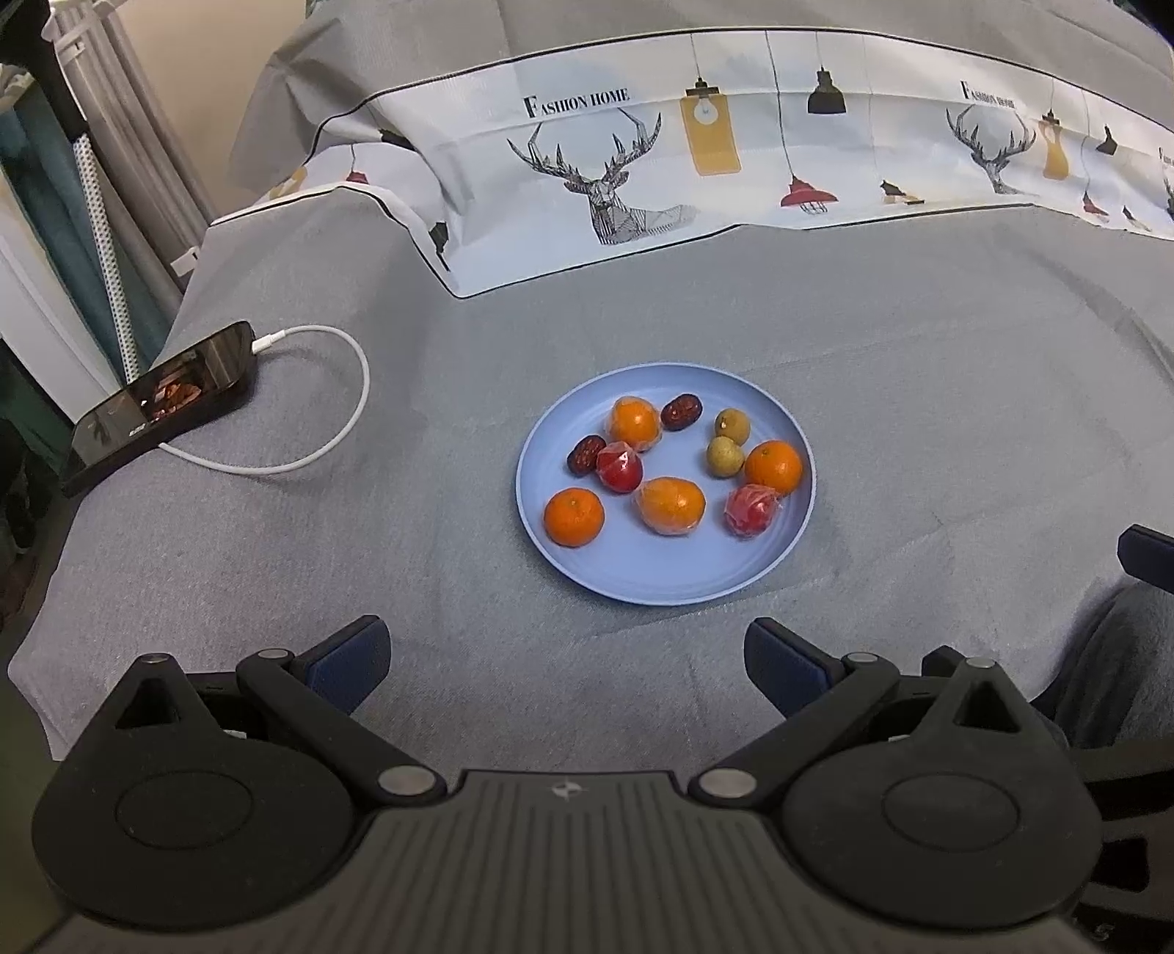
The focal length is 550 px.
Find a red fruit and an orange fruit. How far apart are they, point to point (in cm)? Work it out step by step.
Red fruit: at (617, 465), depth ≈ 35.4 cm
Orange fruit: at (572, 518), depth ≈ 33.5 cm
Difference in the image plane ≈ 4.4 cm
Depth difference = 35.4 - 33.5 = 1.9 cm
Total distance = √(difference in the image plane² + depth difference²) = √(4.4² + 1.9²) = 4.8 cm
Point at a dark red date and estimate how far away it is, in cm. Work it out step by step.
Position in the image: (580, 461)
Edge pixels: (575, 475), (594, 434)
Size in the image = √((594 - 575)² + (475 - 434)²) = 45 px
True size ≈ 3.2 cm
Distance from the camera = focal length · true size / size in the image = 550 · 3.2 / 45 = 39.1 cm
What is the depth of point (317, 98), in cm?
50.3
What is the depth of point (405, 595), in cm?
30.4
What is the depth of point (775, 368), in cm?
42.0
